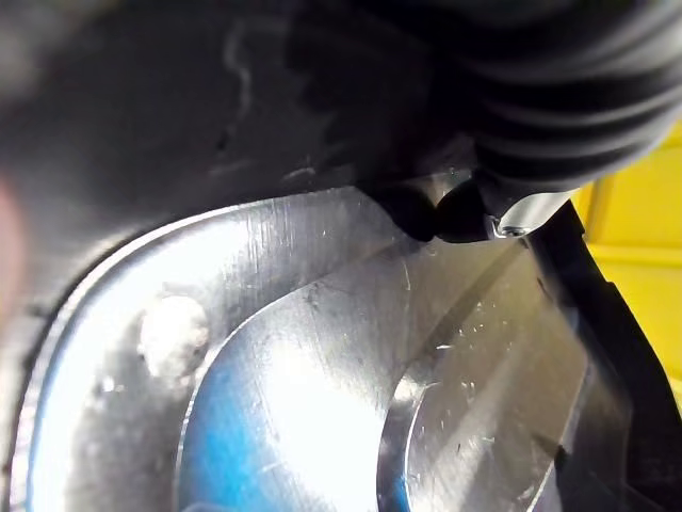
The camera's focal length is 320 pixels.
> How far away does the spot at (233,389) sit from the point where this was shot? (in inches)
The depth is 3.2in.
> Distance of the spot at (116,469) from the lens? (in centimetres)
Approximately 7.3cm.
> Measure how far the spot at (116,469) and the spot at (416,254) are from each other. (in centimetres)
Approximately 9.8cm.
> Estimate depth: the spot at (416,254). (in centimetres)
Its depth is about 10.9cm.
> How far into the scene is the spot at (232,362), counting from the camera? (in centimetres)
I'd say 8.5cm.
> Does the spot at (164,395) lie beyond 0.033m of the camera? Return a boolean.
true
